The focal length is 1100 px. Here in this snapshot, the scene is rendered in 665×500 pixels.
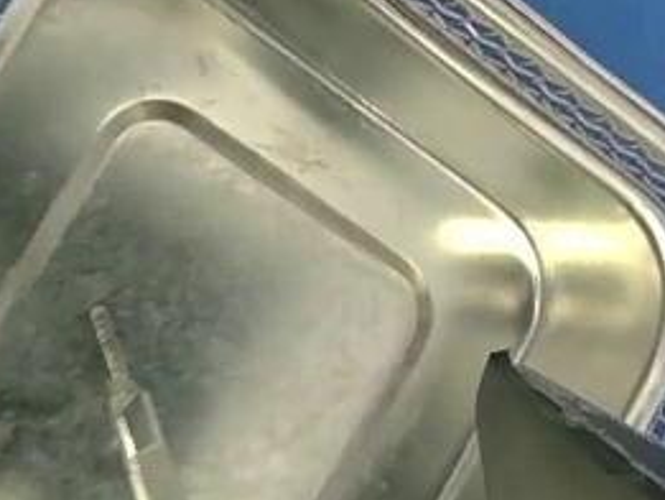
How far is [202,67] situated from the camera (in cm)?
24.6

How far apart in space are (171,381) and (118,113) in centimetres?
6.1

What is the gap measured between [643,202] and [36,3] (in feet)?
0.443

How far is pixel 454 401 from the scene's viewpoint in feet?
0.918

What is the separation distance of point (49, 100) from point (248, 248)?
0.056m

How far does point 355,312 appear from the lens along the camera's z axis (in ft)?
0.873

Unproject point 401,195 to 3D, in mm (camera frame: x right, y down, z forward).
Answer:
(15, -13, 269)

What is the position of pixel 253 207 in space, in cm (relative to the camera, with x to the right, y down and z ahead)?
(-1.9, -1.0, 25.4)

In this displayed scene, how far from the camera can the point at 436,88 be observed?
236mm

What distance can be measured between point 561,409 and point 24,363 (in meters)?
0.141

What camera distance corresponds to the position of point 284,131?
0.256 m

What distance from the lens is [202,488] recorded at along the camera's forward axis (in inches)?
9.86

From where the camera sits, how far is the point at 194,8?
0.243 m

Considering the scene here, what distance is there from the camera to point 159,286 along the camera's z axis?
245mm

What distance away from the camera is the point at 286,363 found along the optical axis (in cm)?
25.8

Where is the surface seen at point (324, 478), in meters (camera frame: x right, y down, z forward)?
(-0.003, 0.054, 0.264)
